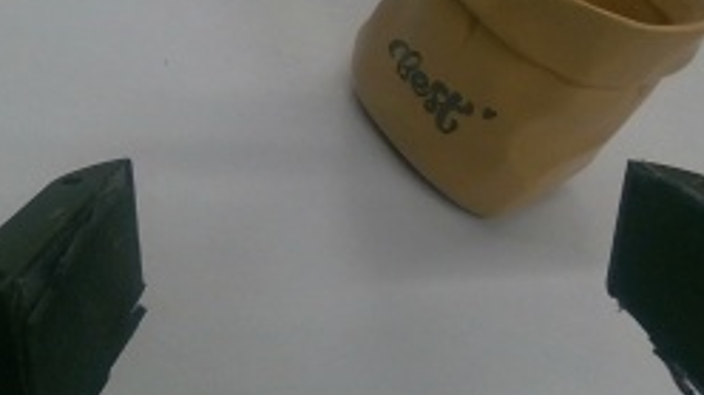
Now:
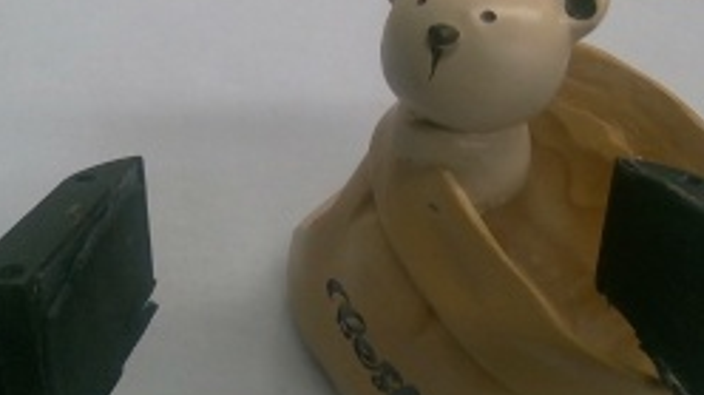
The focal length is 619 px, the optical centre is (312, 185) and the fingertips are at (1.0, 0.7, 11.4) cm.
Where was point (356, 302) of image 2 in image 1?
[413, 44]
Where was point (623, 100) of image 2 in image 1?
out of view
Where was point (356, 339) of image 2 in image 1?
[412, 75]
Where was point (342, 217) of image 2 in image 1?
out of view
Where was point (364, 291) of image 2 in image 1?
[420, 32]
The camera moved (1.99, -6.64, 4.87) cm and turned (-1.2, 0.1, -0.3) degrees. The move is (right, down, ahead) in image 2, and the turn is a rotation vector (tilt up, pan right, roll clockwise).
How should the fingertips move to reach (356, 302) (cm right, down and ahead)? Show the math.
Same point in image 1: (413, 44)
Lens distortion: small
Corrected for the turn = (413, 44) rotated by (1.2, -0.1, 0.3) degrees = (413, 31)
Shift in y = 31 - 302 = -271 px
Pixels from centre = 31 - 185 = -154 px
Depth = (focal length · move down - pixels from centre · move ahead) / shift = (619 · (-6.64) - (-154) · 4.87) / (-271) = (-4110.16 - (-749.98)) / (-271) = -3360.18 / (-271) = 12.4 cm
Right of the camera = (x - centre x) · depth / focal length = (356 - 312) · 12.4 / 619 = 0.9 cm
Down from the camera = (y - centre y) · depth / focal length = (302 - 185) · 12.4 / 619 = 2.3 cm
Offset = (right, down, depth) - fingertips = (0.9, 2.3, 12.4) - (1.0, 0.7, 11.4) = (-0.1, 1.6, 1.0) cm
Between the fingers? no
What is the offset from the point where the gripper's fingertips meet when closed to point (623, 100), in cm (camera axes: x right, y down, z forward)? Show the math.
Same point in image 1: out of view, so can't triangulate
Depth by eye ≈ 12.1 cm
Right of the camera = (x - centre x) · depth / focal length = (623 - 312) · 12.1 / 619 = 6.1 cm
Down from the camera = (y - centre y) · depth / focal length = (100 - 185) · 12.1 / 619 = -1.7 cm
Offset = (right, down, depth) - fingertips = (6.1, -1.7, 12.1) - (1.0, 0.7, 11.4) = (5.1, -2.4, 0.7) cm
Between the fingers? no
